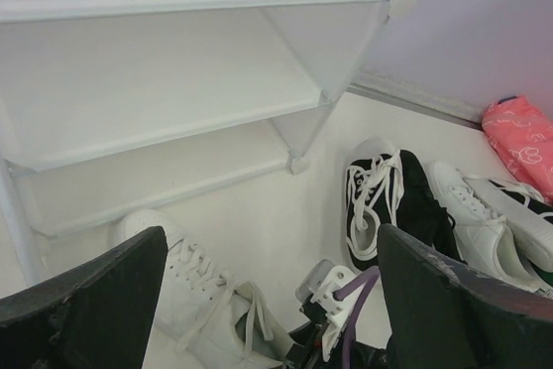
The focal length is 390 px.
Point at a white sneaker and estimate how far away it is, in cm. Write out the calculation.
Position in the image: (220, 318)
Opposite edges: (167, 335), (221, 267)
Size in pixels = √((221 - 167)² + (335 - 267)²) = 87 px
Real size ≈ 10.1 cm
Distance = focal length · real size / size in pixels = 390 · 10.1 / 87 = 45.3 cm
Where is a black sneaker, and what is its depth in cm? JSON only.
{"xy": [387, 191], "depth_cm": 58.5}
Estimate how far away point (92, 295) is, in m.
0.09
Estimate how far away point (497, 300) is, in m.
0.08
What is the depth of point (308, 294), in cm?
32.9
